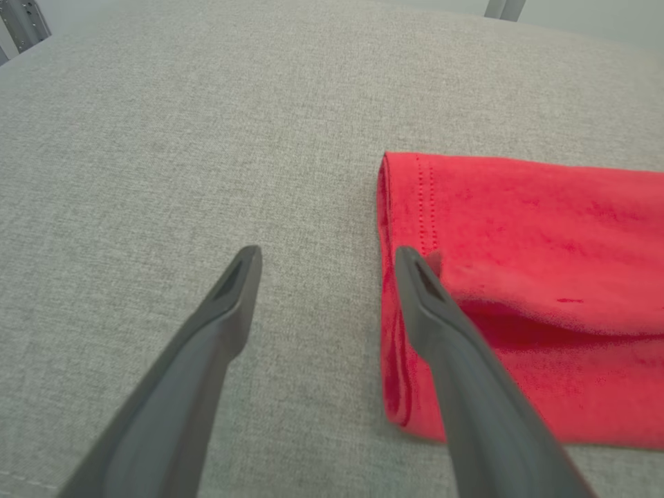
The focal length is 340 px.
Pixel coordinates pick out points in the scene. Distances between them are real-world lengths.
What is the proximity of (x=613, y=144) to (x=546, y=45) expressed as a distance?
15.2 cm

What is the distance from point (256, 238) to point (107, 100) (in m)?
0.15

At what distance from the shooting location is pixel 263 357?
0.415 ft

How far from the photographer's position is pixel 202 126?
187mm

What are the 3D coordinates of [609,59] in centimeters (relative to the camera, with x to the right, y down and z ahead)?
(24.4, -16.7, 28.8)

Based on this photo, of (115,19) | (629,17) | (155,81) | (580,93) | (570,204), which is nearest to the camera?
(570,204)

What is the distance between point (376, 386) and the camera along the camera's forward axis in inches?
4.92

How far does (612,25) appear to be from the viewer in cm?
62.1

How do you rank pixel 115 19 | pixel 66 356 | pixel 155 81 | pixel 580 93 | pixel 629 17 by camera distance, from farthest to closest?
pixel 629 17 → pixel 115 19 → pixel 580 93 → pixel 155 81 → pixel 66 356

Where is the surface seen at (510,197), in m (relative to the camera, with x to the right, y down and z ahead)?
(0.078, -0.023, 0.149)

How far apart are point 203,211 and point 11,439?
109mm

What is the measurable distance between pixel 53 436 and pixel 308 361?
0.09m

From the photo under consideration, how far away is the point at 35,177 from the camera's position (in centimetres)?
16.0

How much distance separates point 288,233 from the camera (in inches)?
6.00

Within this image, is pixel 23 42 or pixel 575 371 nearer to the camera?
pixel 575 371

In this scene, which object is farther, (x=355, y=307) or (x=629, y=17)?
(x=629, y=17)

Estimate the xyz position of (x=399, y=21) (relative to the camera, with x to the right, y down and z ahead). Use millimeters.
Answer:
(62, -209, 300)

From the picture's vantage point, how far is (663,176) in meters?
0.17

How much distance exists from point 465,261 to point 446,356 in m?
0.07

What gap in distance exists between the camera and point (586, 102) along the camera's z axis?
0.755ft

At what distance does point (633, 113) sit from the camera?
22.8 centimetres

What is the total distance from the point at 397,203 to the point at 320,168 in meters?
0.05

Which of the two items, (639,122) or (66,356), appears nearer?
(66,356)
